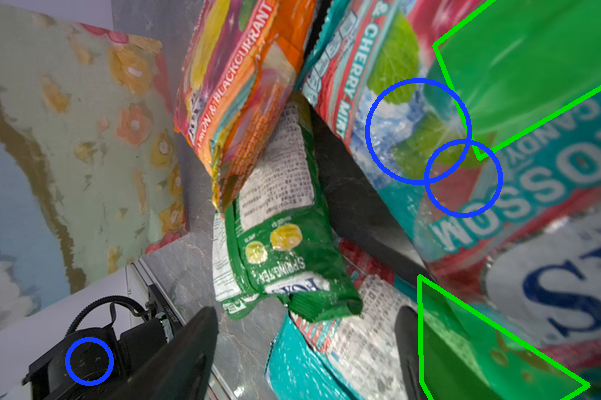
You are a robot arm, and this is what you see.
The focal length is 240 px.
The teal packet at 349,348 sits 3.7 centimetres from the gripper's fingertips.
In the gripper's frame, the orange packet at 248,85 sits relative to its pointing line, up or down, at 7.7 centimetres up.
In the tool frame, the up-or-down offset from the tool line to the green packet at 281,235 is 1.6 centimetres up.
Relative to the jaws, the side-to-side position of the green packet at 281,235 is 1.1 centimetres left.
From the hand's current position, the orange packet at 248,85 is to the left.
